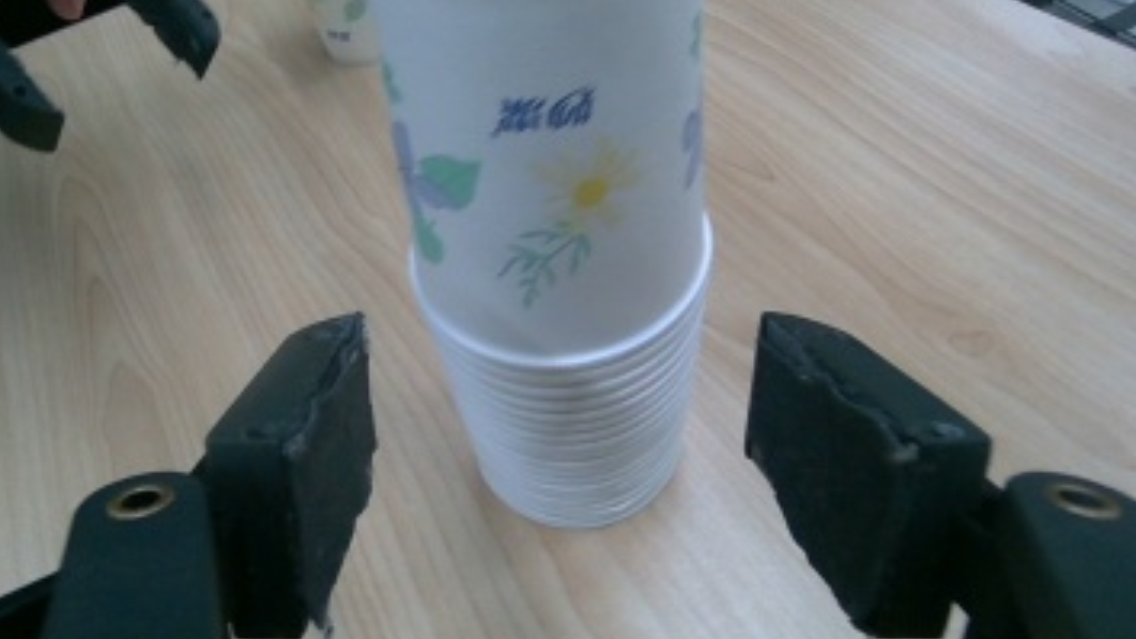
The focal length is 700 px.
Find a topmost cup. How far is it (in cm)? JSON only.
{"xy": [537, 30], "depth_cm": 9.8}
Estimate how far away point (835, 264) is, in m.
0.276
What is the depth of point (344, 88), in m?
0.392
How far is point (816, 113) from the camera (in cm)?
32.8
